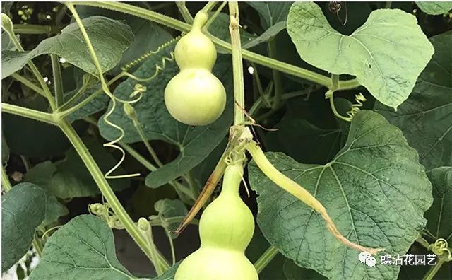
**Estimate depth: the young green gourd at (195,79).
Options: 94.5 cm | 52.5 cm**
94.5 cm

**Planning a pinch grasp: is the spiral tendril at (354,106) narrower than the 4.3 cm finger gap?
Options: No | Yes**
Yes

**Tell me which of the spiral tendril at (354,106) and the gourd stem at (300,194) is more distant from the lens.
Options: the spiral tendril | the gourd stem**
the spiral tendril

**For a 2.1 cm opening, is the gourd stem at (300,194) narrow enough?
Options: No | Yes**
Yes

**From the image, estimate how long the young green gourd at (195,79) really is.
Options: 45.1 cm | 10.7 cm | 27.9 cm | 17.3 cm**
10.7 cm

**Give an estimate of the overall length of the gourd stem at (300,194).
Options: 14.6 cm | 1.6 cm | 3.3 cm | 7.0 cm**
14.6 cm

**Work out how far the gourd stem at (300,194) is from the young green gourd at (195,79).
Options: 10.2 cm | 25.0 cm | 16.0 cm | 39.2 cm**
16.0 cm

